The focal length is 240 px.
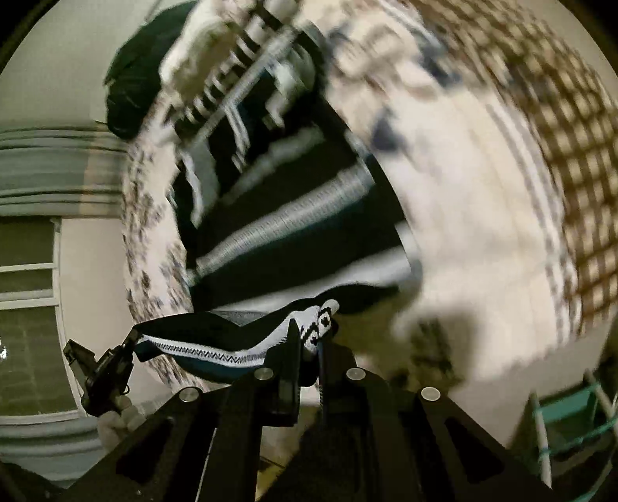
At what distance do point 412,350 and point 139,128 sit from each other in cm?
164.4

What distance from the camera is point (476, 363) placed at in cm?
22.5

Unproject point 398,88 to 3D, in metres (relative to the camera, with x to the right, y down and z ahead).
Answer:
(0.120, -0.221, 0.258)

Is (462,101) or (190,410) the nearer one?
(190,410)

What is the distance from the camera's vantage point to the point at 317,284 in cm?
33.2

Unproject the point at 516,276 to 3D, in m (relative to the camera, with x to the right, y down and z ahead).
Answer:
(0.228, 0.024, 0.194)

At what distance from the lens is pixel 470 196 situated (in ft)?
0.724

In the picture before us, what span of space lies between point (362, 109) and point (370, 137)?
0.048 metres

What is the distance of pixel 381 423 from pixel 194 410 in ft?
0.184

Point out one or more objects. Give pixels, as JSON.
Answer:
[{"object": "teal rack", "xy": [565, 413]}]

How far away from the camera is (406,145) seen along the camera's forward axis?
263mm

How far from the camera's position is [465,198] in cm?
22.5

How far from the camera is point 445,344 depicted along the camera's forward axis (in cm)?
25.0

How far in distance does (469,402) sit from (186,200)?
676 millimetres

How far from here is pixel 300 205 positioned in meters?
0.345

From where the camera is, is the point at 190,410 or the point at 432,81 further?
the point at 432,81

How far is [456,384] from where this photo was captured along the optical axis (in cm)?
23.8

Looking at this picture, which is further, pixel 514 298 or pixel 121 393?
pixel 121 393
